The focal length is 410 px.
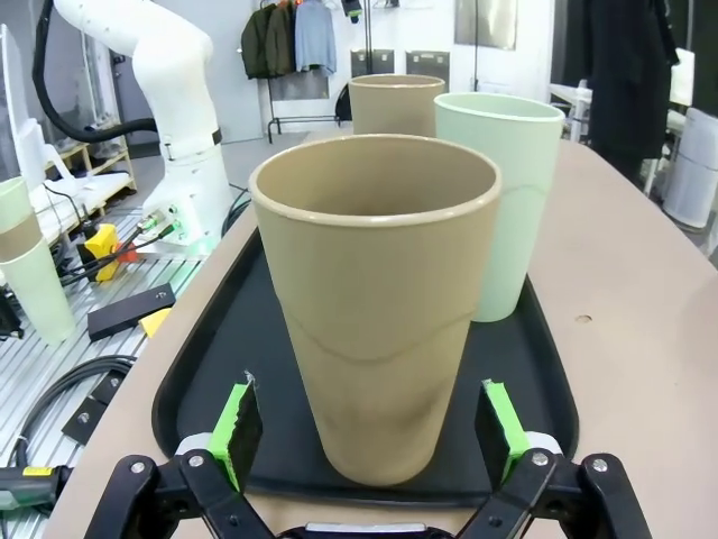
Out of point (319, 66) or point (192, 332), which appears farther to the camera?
point (319, 66)

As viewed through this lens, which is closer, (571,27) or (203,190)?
(203,190)

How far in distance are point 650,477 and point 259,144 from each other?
13.777 feet

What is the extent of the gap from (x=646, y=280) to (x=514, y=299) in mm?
180

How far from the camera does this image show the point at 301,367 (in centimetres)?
16.1

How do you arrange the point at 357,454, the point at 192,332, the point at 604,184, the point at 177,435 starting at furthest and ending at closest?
the point at 604,184
the point at 192,332
the point at 177,435
the point at 357,454

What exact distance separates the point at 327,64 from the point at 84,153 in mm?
2322

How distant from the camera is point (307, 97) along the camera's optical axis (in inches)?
150.21

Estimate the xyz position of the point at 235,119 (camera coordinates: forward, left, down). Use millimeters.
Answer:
(3952, 1344, -1724)

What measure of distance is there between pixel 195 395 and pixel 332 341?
168 mm

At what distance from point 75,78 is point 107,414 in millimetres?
3743

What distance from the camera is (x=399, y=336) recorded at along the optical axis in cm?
12.3

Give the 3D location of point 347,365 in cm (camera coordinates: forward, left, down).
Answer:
(13.4, 0.5, 2.8)

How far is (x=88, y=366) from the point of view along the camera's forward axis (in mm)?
449

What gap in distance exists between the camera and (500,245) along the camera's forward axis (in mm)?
251

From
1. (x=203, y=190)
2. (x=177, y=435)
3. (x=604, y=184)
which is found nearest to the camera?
(x=177, y=435)

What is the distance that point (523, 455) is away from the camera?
0.092 m

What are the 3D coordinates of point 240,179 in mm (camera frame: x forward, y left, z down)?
(3094, 968, -821)

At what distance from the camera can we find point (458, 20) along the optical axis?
3.200m

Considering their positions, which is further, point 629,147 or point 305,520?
point 629,147

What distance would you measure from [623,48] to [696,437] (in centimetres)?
202.7

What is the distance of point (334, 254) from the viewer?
10.5 centimetres

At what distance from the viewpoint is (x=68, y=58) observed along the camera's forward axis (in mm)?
2401
